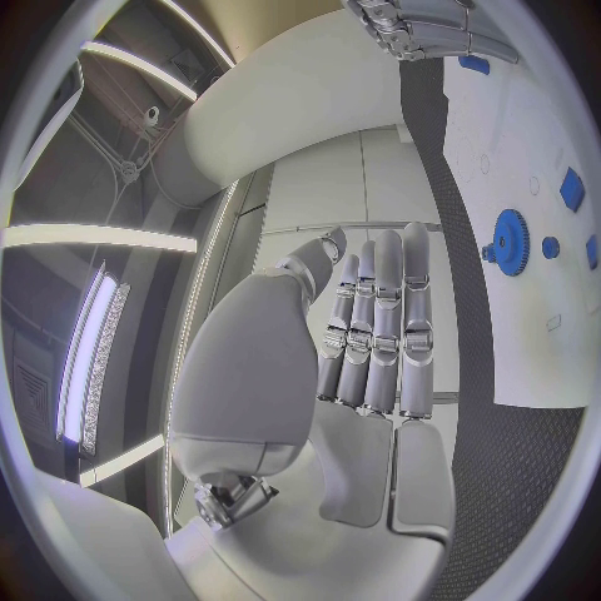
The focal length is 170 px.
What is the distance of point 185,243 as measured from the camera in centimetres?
114.2

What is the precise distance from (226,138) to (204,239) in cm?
78.9

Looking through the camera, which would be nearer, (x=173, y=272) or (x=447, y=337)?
(x=447, y=337)

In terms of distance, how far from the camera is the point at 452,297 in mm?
739

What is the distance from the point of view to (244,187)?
2.10 metres

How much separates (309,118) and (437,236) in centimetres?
117.2

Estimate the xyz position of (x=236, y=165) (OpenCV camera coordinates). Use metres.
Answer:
(-0.645, -1.048, 1.360)

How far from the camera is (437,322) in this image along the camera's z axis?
757mm

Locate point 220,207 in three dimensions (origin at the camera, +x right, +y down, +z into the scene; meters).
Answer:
(-0.905, -0.840, 1.635)

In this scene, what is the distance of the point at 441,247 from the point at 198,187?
2175 millimetres

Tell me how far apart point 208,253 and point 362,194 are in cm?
152.9

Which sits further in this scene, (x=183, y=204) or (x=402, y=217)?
(x=183, y=204)

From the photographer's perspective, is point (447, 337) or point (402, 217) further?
point (402, 217)

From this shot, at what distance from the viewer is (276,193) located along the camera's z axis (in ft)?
4.88

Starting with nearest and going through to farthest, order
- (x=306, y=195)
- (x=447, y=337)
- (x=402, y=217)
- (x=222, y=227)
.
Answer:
(x=447, y=337) → (x=402, y=217) → (x=306, y=195) → (x=222, y=227)

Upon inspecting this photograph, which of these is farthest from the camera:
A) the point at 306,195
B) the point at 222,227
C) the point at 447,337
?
the point at 222,227

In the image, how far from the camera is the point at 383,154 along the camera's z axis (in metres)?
1.15

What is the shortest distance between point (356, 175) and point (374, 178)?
15.4cm

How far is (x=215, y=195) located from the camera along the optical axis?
5.429 feet

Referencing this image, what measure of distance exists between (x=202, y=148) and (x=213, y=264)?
0.95 meters

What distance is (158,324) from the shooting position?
125.7 cm

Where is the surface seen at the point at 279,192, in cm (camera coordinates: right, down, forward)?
(-22.3, -83.4, 147.2)

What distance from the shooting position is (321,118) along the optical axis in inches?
41.37
